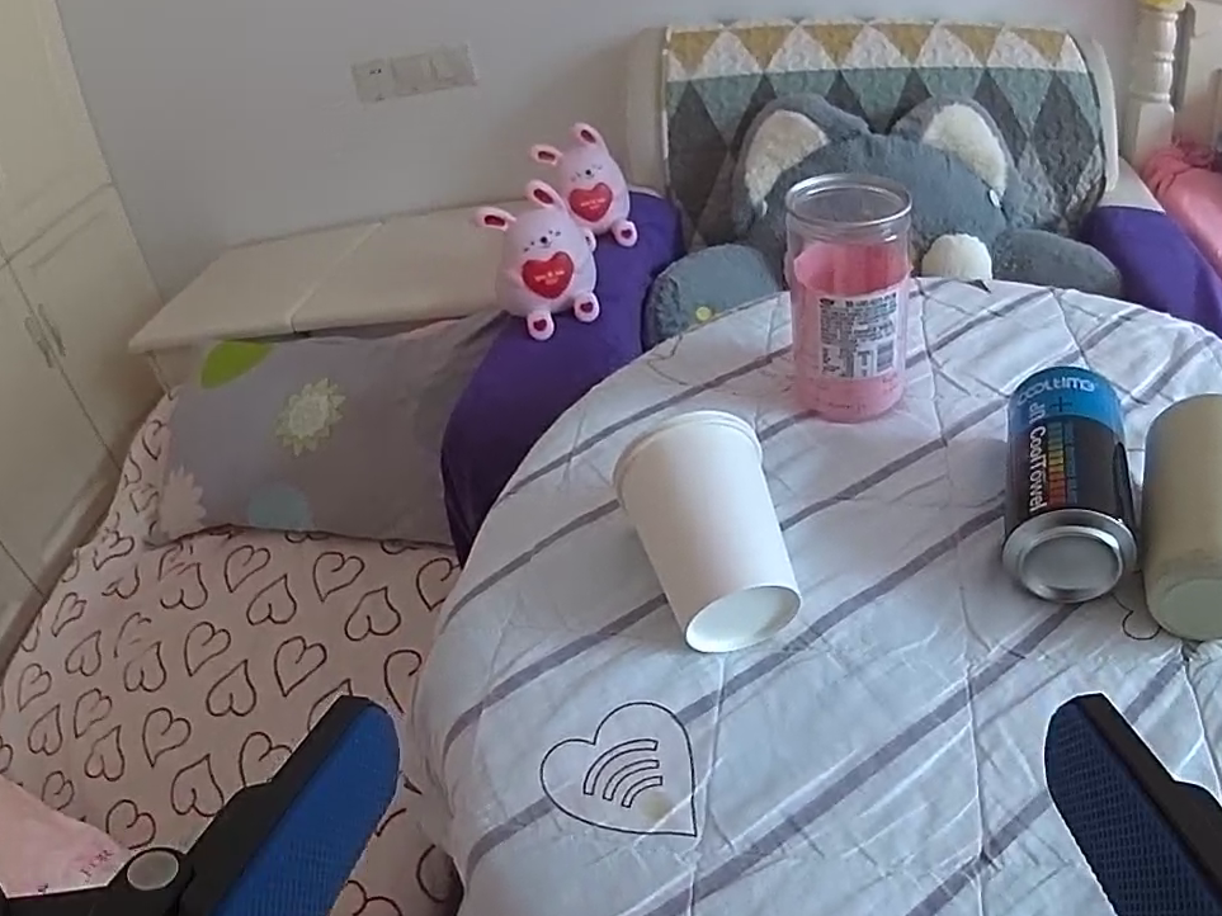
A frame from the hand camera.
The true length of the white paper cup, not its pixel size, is 11.1 cm.
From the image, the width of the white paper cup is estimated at 6.1 cm.
